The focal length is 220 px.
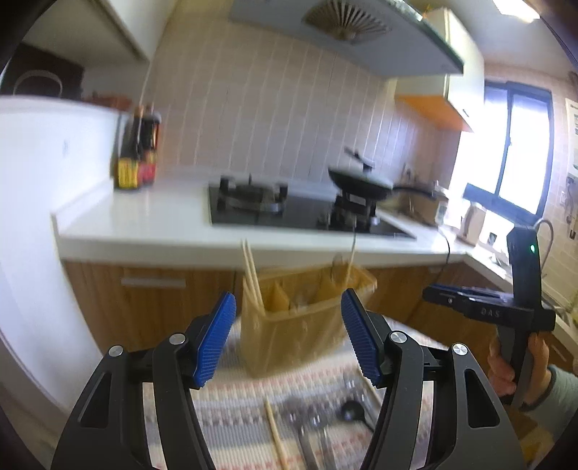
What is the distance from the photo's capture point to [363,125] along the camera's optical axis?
40.04 inches

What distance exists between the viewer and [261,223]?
0.524 m

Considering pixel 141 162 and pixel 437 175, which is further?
pixel 437 175

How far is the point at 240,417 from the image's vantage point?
21.3 cm

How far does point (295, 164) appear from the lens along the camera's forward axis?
99.1 centimetres

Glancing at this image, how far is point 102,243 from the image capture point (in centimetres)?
29.9

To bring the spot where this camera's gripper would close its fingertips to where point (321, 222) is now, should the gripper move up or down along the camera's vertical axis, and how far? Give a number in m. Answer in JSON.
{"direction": "up", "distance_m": 0.087}

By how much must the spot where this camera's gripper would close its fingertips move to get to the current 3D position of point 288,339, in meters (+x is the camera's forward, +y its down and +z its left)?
(0.120, 0.084, 0.001)

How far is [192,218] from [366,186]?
57.2 centimetres

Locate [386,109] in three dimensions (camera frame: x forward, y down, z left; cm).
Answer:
(101.3, -74.1, -55.0)

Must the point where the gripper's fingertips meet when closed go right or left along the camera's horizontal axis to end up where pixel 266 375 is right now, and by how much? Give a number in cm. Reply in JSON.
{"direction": "left", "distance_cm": 3.3}

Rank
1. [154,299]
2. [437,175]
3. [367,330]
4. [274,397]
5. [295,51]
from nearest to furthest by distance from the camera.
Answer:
[367,330], [274,397], [154,299], [295,51], [437,175]

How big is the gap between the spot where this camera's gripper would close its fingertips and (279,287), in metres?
0.158

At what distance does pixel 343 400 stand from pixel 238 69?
1.082 m

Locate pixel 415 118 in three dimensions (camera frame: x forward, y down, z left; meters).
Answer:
(1.098, -0.782, -0.806)

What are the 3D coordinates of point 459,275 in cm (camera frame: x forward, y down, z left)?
(86.0, 17.2, -84.3)

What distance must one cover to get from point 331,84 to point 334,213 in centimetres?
65.8

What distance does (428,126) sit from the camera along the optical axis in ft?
3.810

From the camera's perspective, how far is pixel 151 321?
16.38 inches

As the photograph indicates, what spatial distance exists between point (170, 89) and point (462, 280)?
156.6 centimetres

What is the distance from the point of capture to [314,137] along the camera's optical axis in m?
0.961

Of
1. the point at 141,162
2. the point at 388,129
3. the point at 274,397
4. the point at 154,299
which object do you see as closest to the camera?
the point at 274,397

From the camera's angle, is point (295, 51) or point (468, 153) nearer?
point (295, 51)

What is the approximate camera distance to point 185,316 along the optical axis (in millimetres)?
439

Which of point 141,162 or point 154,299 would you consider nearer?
point 154,299

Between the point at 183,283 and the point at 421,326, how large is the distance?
1173 mm

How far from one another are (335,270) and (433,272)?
665 mm
